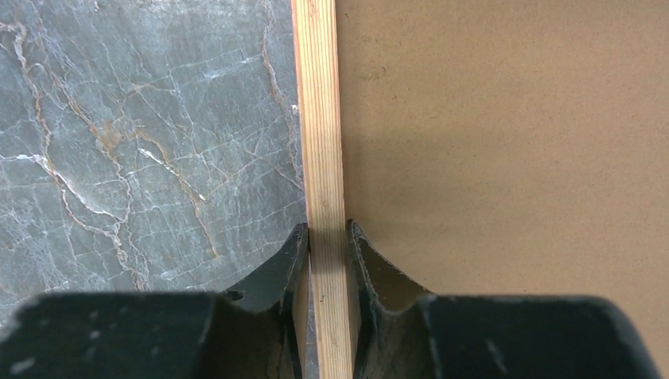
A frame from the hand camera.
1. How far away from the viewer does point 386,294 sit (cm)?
7.4 cm
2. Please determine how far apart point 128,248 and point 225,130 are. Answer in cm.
6.9 cm
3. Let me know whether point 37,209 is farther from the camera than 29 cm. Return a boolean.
false
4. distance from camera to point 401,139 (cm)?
14.9 cm
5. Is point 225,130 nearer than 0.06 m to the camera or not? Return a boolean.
false
